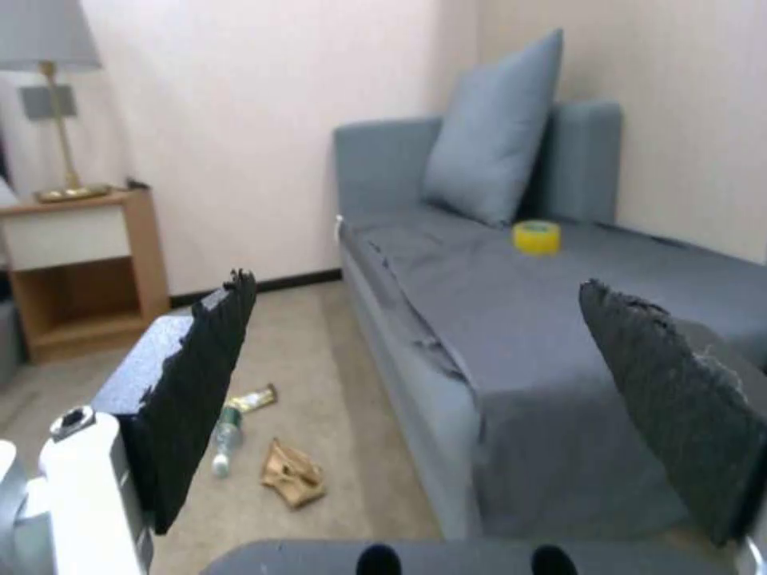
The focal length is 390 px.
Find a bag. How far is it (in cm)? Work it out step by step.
Location: (292, 473)
Endpoints: (266, 454), (318, 499)
Apparent size = √((318 - 266)² + (499 - 454)²) = 69 px
True size ≈ 15.4 cm
Distance = focal length · true size / apparent size = 390 · 15.4 / 69 = 87.0 cm
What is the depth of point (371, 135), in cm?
177.3
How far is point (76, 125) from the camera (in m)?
1.614
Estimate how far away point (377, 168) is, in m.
1.791
